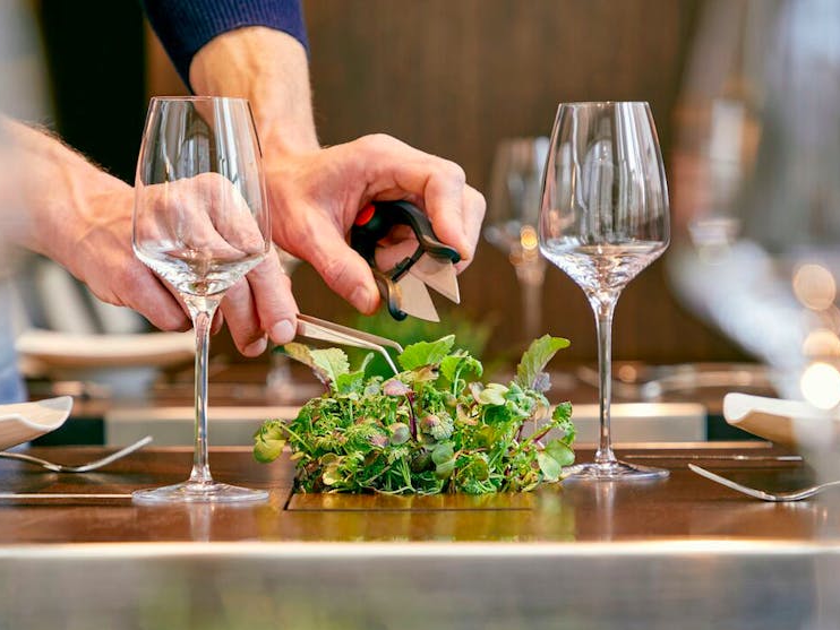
the wine glass at (202, 239) depth value	1.44m
longest extent of the wine glass at (202, 239)	0.22m
the wine glass at (202, 239) width estimate	0.07m
